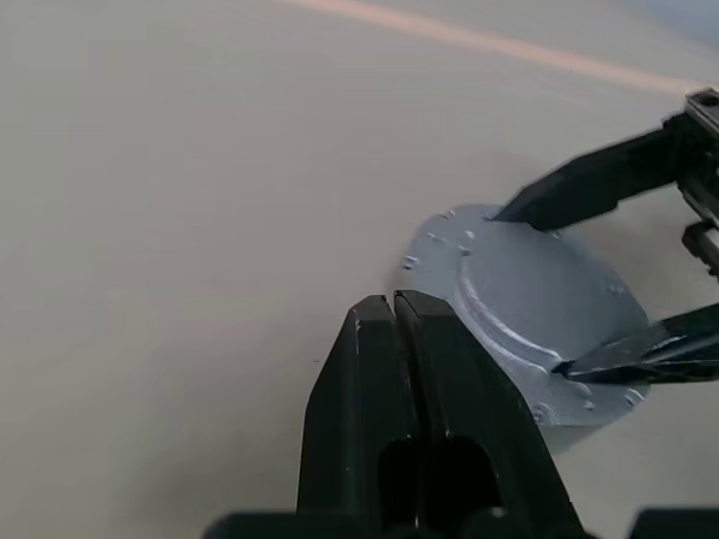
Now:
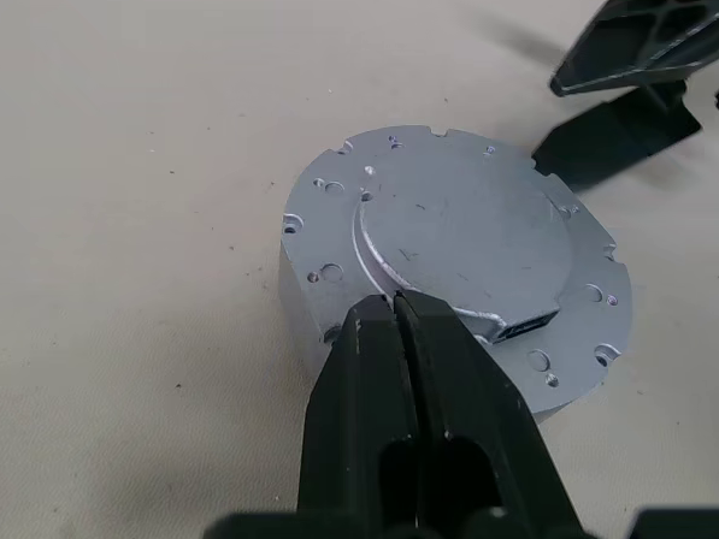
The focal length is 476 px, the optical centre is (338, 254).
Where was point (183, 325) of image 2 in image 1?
[304, 323]
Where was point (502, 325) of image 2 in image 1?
[558, 360]
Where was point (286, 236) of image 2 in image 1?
[403, 271]
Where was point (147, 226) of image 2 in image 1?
[283, 247]
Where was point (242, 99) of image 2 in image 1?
[359, 164]
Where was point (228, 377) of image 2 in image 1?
hidden
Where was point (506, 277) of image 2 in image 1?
[561, 328]
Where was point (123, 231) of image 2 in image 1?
[265, 247]
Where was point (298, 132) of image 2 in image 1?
[400, 197]
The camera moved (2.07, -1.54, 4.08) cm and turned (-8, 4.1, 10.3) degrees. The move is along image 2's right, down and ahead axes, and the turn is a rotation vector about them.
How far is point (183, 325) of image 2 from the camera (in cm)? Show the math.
In image 1: (304, 323)
Lens distortion: small
Without the rotation = (304, 323) rotated by (8, -4.1, -10.3) degrees = (277, 265)
Shift in x = 277 - 183 = 94 px
Pixels from centre = 277 - 338 = -61 px
Depth = (focal length × move right - pixels from centre × move ahead) / shift = (476 × 2.07 - (-61) × 4.08) / 94 = (985.32 - (-248.88)) / 94 = 1234.2 / 94 = 13.1 cm
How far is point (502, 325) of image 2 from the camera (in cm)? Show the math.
In image 1: (558, 360)
Lens distortion: small
Without the rotation = (558, 360) rotated by (8, -4.1, -10.3) degrees = (524, 254)
Shift in y = 254 - 325 = -71 px
Pixels from centre = 254 - 254 = 0 px
Depth = (focal length × move down - pixels from centre × move ahead) / shift = (476 × (-1.54) - 0 × 4.08) / (-71) = (-733.04 - 0) / (-71) = -733.04 / (-71) = 10.3 cm
